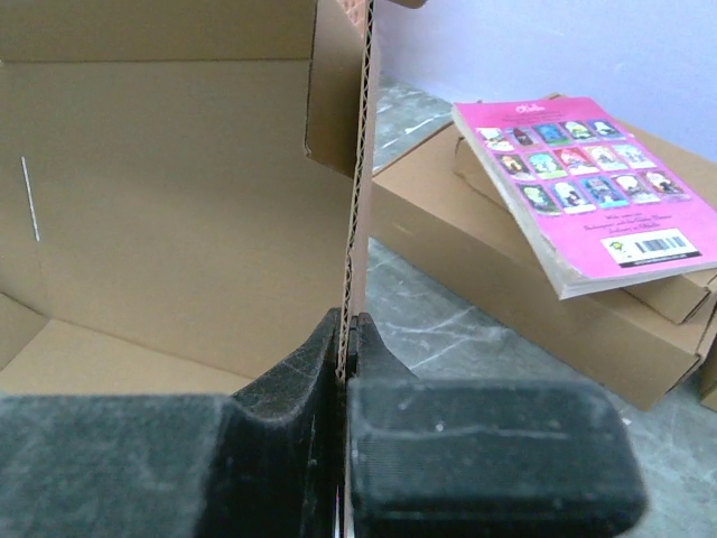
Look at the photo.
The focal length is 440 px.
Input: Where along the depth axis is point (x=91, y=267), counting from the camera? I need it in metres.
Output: 0.272m.
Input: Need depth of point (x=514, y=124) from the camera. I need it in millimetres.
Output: 346mm.
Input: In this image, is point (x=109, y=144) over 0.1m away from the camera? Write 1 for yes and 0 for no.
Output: 1
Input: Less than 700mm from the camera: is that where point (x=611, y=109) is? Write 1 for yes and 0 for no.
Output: 1
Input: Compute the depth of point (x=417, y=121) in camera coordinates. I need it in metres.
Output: 0.546m.
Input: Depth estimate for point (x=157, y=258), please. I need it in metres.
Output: 0.251m.
